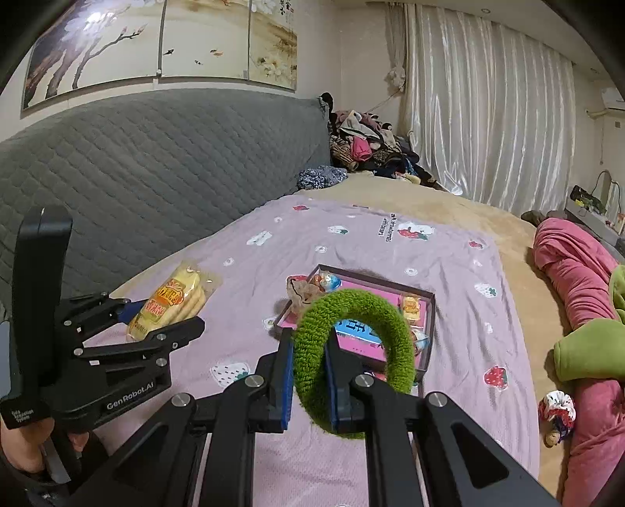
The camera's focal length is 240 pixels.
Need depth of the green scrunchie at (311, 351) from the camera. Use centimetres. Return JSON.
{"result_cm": 10.2}

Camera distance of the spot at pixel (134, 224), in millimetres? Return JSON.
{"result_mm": 576}

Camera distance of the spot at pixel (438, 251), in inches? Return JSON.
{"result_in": 28.0}

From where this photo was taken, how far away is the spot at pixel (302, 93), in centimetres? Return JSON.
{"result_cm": 155.4}

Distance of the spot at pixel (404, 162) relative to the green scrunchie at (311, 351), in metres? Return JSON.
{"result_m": 2.048}

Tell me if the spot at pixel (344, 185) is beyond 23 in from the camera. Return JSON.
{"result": true}

